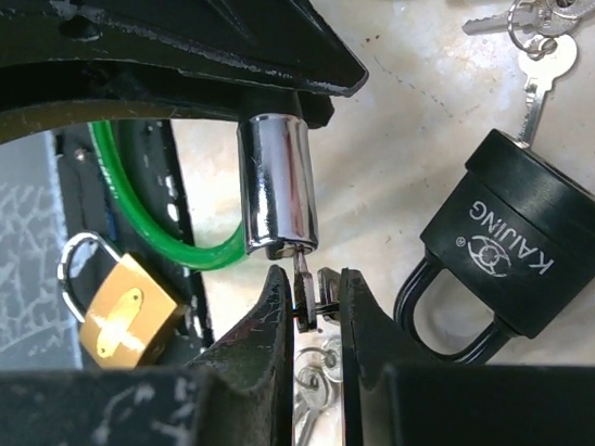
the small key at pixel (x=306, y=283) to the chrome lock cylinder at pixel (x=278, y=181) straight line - 1.1 inches
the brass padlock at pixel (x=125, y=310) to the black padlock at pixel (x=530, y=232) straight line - 8.9 inches
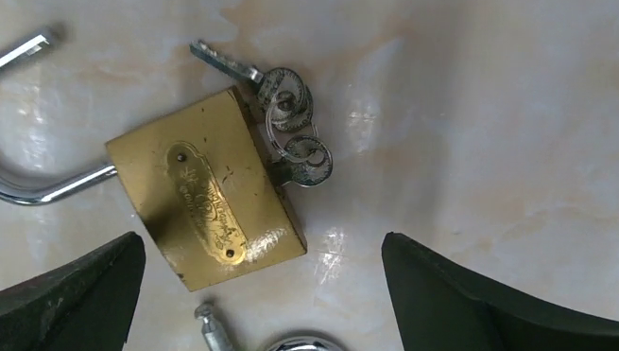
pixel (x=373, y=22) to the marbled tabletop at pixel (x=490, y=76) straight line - 1.8 inches
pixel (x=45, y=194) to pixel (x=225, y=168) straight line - 3.3 inches
